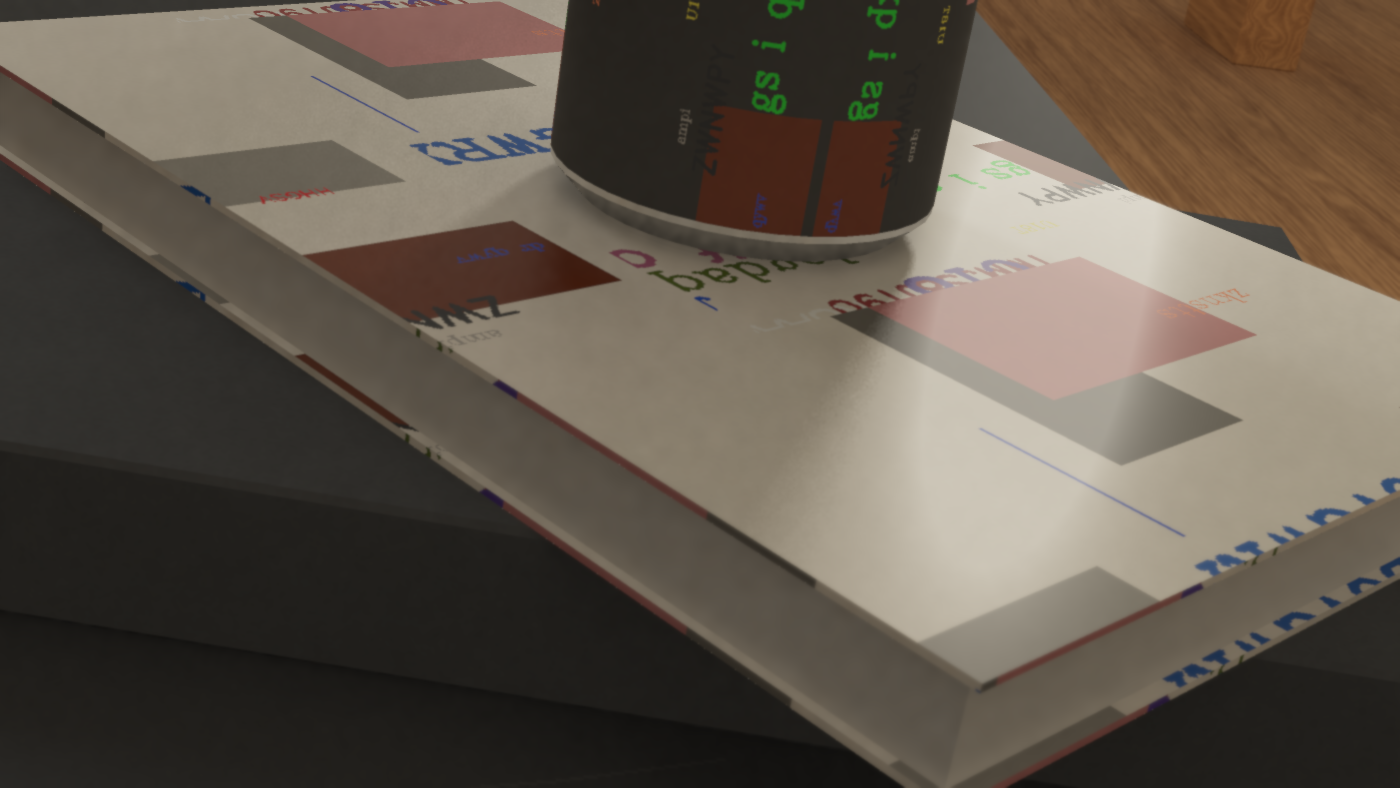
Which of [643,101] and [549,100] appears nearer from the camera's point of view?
[643,101]

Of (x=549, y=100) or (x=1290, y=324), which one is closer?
(x=1290, y=324)

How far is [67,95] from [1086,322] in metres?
0.140

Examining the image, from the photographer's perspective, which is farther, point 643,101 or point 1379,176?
point 1379,176

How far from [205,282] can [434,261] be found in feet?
0.114

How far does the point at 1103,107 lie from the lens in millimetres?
3036

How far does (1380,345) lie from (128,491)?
0.159m

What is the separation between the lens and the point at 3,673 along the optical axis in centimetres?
20.5

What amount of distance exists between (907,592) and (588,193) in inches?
3.73

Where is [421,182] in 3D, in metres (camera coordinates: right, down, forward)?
(-0.037, -0.028, 0.258)

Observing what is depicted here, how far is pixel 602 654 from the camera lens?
0.696 ft

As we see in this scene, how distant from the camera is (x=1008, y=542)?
19.0 centimetres

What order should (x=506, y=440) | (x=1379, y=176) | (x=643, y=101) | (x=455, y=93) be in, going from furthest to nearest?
(x=1379, y=176) > (x=455, y=93) > (x=643, y=101) > (x=506, y=440)

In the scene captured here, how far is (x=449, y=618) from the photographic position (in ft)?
0.694

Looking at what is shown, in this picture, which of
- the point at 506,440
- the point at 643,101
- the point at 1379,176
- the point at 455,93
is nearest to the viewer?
the point at 506,440

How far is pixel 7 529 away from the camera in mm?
210

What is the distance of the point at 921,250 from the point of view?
0.867 feet

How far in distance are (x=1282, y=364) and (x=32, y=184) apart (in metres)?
0.170

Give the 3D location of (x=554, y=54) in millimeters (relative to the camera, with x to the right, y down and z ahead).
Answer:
(-24, -56, 325)

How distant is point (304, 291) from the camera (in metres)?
0.233

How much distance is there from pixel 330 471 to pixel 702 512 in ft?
0.154

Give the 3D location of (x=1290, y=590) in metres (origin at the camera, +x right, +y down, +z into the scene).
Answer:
(0.064, 0.021, 0.212)

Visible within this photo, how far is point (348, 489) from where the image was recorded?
0.685 feet
